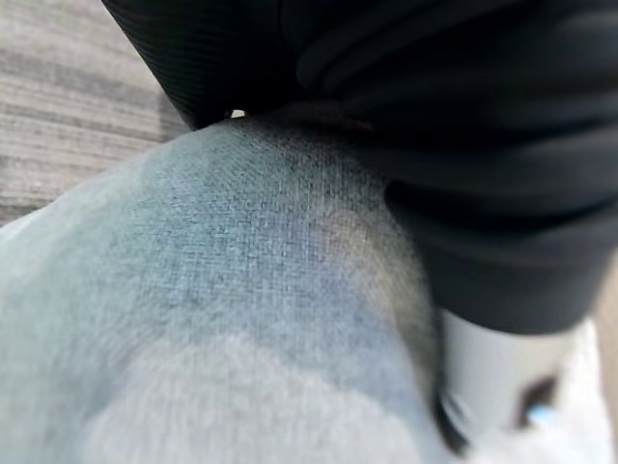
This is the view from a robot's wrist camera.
> What distance is the surface at (70, 170) from the camera at? Roughly is fine.
15 in
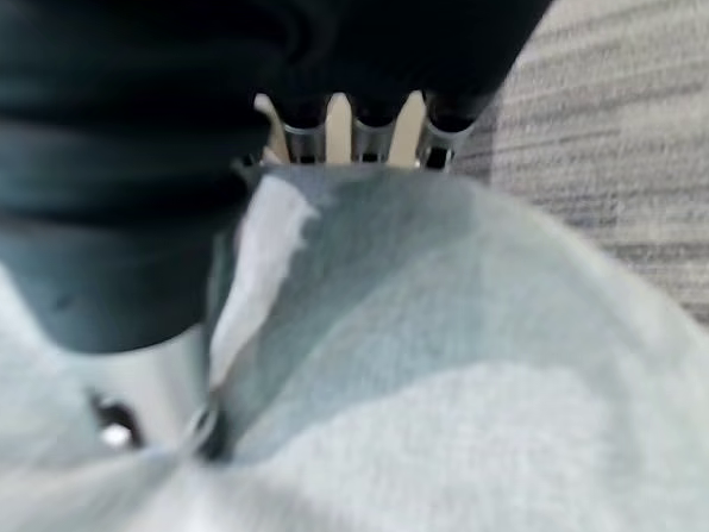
> What distance is the surface at (375, 67) from the camera at? Roughly is fine.
3 in
